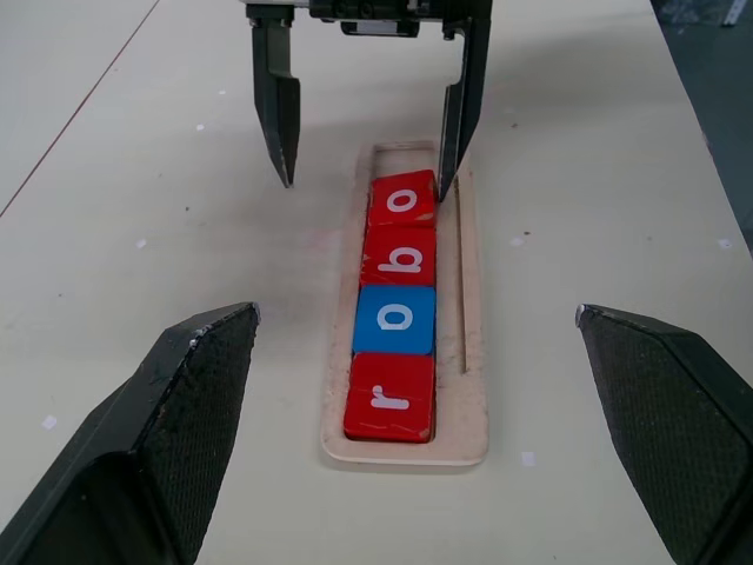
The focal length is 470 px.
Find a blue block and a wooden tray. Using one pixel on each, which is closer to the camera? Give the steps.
Blue block: at (393, 314), depth ≈ 17.7 cm
Wooden tray: at (461, 434), depth ≈ 15.6 cm
Depths: 15.6 < 17.7
Closer: wooden tray
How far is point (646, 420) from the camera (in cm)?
7.6
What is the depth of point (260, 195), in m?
0.23
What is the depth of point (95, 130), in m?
0.29
